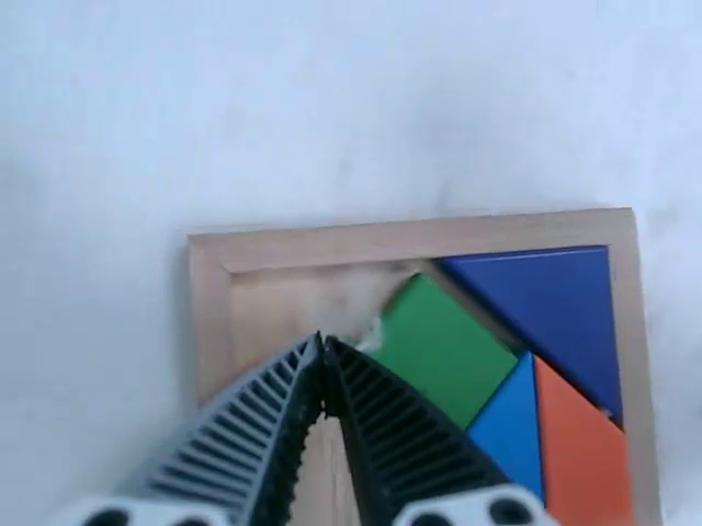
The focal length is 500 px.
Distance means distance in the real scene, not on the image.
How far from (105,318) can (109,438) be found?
28mm

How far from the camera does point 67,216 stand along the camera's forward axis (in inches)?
4.45

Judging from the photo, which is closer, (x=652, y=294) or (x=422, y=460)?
(x=422, y=460)

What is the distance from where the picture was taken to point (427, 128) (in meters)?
0.125

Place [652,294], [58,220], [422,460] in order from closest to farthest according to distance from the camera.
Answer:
[422,460] < [58,220] < [652,294]

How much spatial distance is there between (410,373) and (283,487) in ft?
0.135

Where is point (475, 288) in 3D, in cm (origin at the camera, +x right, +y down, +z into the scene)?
(3.3, 0.8, 12.1)

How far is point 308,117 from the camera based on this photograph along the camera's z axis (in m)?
0.120

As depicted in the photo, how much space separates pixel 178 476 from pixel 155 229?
0.180ft

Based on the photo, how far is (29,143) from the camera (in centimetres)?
11.2

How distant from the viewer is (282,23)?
0.390 ft

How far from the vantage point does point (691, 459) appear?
13.7 centimetres

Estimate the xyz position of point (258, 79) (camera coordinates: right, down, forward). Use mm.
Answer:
(-19, -42, 118)

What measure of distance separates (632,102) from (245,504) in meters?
0.131

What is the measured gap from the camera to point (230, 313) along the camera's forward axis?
11.4 cm

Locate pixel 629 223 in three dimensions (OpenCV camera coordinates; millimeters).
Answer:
(74, -9, 129)

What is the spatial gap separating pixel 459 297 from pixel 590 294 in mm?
33

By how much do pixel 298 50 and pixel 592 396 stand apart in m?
0.112

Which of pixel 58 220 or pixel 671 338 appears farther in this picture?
pixel 671 338

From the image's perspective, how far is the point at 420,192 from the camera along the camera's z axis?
12.5 centimetres

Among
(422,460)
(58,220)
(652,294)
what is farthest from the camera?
(652,294)

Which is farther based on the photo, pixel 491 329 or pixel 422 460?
pixel 491 329

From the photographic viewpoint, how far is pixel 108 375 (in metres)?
0.114
